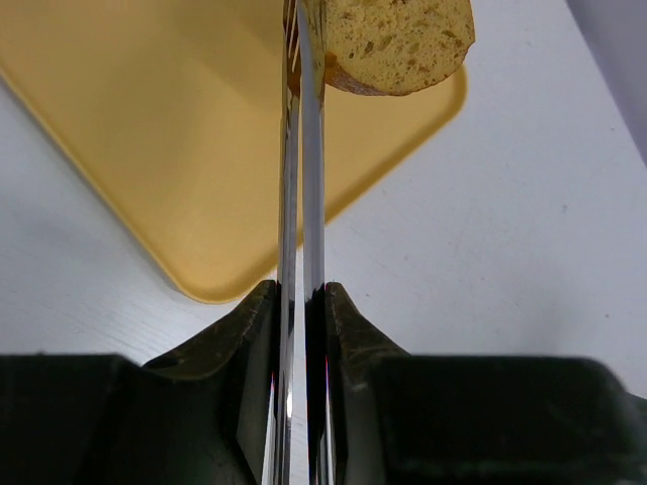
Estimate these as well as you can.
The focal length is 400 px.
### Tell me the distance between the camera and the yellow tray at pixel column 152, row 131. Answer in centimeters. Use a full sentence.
Along the camera's viewing axis, the yellow tray at pixel column 152, row 131 is 24.4 centimeters out.

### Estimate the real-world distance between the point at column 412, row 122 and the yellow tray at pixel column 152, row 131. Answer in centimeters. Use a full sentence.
The yellow tray at pixel column 152, row 131 lies at a distance from the point at column 412, row 122 of about 21.5 centimeters.

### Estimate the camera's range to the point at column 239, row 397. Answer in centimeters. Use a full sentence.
The camera is separated from the point at column 239, row 397 by 8.5 centimeters.

